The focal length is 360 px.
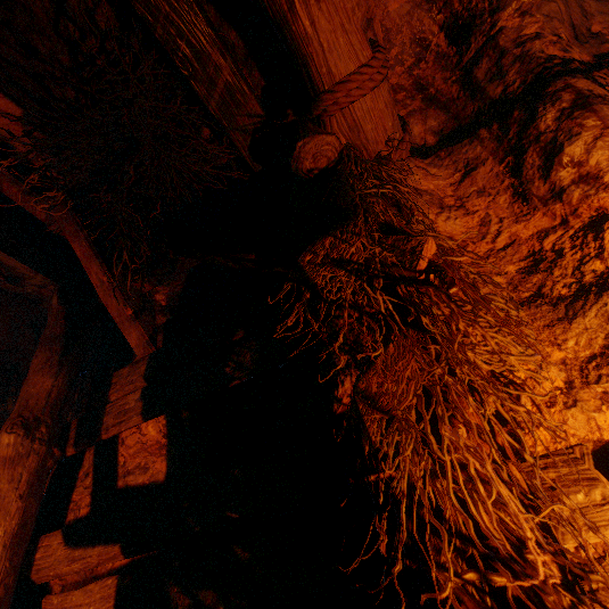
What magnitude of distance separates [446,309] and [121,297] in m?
2.27

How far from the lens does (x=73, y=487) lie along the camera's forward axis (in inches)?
97.4

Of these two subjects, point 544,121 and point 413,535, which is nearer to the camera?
point 413,535

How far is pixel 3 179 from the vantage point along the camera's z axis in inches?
94.4

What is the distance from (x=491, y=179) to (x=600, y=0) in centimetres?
127

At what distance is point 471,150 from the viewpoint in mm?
2155

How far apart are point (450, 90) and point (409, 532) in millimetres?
2309

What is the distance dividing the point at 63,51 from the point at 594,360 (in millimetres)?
3245

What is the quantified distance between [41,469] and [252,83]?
110 inches

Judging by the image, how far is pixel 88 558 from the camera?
1926mm

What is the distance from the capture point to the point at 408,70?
2262 mm

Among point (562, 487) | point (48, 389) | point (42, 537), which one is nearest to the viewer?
point (562, 487)

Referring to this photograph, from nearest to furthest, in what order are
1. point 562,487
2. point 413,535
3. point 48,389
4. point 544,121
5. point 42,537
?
point 413,535 → point 562,487 → point 544,121 → point 42,537 → point 48,389

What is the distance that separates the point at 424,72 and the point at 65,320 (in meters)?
3.22

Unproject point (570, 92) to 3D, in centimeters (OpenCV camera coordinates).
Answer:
(126, -100, 173)

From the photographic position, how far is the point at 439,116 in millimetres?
2258

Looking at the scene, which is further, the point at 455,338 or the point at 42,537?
the point at 42,537

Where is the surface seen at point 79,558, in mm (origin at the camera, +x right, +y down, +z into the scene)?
(-1207, 1356, 1951)

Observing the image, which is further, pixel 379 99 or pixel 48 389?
pixel 48 389

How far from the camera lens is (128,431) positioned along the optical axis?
2489mm

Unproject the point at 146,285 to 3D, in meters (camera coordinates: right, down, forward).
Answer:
(-1.23, -0.15, 2.80)

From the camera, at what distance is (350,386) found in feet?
6.80

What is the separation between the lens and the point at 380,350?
1.01 m
